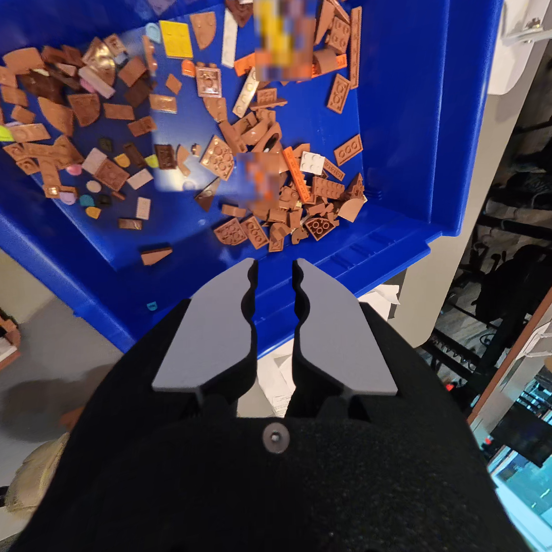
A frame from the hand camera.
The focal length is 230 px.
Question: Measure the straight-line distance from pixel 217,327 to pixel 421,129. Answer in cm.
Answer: 21.5 cm

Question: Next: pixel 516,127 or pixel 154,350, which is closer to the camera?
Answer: Pixel 154,350

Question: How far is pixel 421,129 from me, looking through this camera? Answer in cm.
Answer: 18.2 cm

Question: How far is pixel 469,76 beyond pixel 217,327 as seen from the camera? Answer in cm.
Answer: 6.4 cm

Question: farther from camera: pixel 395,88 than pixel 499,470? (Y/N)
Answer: N

